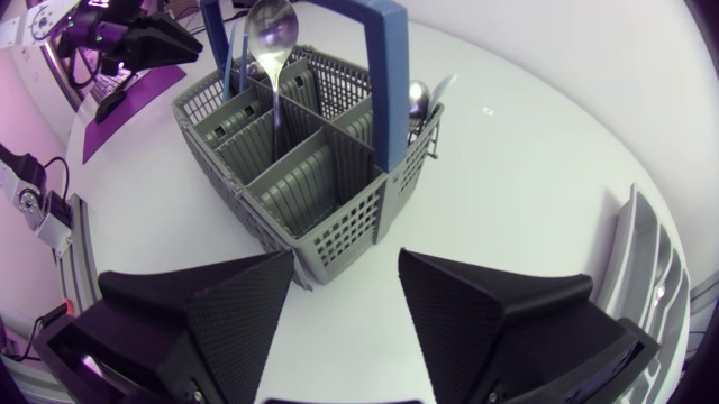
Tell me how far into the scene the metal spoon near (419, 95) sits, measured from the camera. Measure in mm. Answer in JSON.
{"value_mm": 194}

